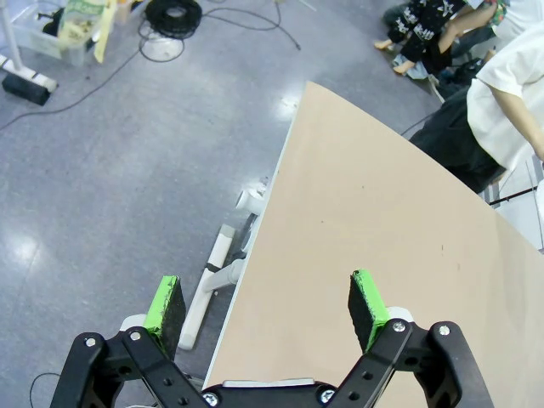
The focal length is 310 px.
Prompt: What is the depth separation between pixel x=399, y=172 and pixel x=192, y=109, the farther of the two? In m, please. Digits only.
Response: 0.924

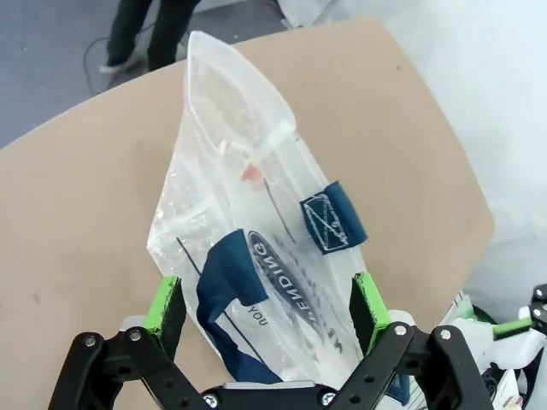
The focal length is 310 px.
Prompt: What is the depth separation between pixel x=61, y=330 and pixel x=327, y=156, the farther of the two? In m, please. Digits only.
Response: 0.168

